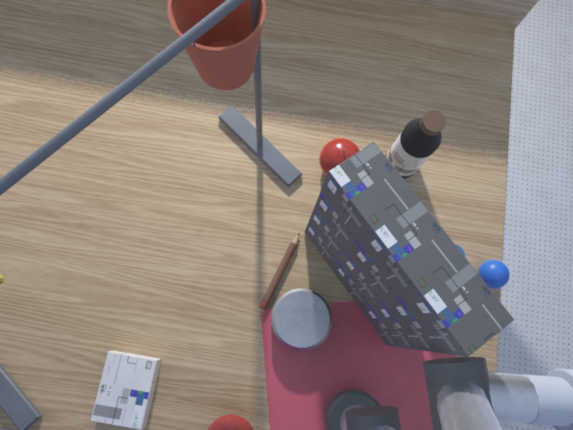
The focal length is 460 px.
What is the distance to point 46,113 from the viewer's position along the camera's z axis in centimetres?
73.9

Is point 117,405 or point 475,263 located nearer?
point 117,405

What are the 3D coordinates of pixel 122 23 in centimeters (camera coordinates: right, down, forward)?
(-27.7, -32.3, 78.3)

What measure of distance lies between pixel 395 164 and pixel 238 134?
0.813 feet

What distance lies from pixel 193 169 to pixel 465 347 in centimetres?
48.0

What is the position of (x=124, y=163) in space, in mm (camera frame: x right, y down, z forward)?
(-252, -80, 725)

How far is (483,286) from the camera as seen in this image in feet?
1.368

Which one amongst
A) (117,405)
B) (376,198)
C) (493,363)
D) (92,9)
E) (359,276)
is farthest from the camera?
(92,9)

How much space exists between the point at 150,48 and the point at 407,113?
44.0cm

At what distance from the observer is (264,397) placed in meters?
0.652

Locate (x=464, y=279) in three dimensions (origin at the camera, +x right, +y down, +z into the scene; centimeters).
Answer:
(16.0, 5.8, 41.8)

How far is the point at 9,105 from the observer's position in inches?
29.11

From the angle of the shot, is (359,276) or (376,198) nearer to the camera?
(376,198)

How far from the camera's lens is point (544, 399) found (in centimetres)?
44.9

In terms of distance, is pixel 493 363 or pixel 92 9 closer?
pixel 493 363

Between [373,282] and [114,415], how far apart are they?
0.384m

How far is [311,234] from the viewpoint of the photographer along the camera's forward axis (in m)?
0.676

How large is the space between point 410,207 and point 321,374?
0.335 meters

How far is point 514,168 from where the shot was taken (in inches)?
65.87

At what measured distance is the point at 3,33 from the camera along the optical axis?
76.9cm

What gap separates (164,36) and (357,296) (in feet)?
1.739

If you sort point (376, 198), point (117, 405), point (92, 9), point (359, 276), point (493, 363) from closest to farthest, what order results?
point (376, 198), point (359, 276), point (117, 405), point (493, 363), point (92, 9)

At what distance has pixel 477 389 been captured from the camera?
1.372ft
